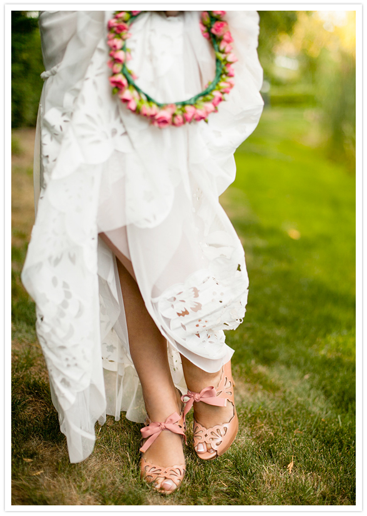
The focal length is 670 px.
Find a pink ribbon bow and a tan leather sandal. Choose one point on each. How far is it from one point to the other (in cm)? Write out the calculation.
Pink ribbon bow: at (159, 428), depth ≈ 135.3 cm
Tan leather sandal: at (217, 431), depth ≈ 141.5 cm
Offset across the image ≈ 12.4 cm
Depth offset = 141.5 − 135.3 = 6.2 cm
Distance = √(offset across the image² + depth offset²) = √(12.4² + 6.2²) = 13.9 cm
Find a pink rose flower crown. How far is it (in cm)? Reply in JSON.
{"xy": [175, 108], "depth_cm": 119.1}
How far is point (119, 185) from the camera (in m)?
1.216
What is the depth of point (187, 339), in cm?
130.4
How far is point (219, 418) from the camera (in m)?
1.418
